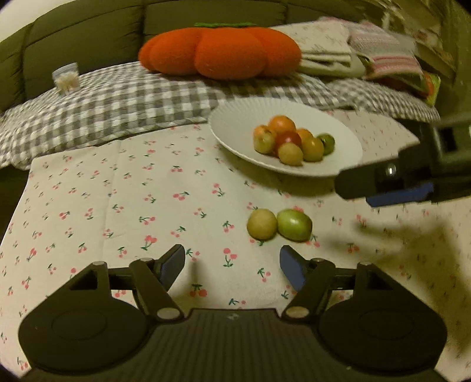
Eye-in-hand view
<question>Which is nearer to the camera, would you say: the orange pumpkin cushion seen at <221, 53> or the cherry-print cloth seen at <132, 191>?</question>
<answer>the cherry-print cloth</answer>
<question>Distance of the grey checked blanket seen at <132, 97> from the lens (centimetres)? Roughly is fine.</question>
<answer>about 32 centimetres</answer>
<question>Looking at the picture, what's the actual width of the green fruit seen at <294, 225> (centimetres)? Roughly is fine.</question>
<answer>about 3 centimetres</answer>
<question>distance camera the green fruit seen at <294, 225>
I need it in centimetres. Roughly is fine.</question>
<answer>about 19 centimetres</answer>
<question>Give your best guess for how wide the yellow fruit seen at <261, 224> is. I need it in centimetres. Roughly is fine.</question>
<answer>about 3 centimetres</answer>
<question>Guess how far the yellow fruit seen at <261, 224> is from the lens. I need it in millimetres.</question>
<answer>about 184 millimetres</answer>
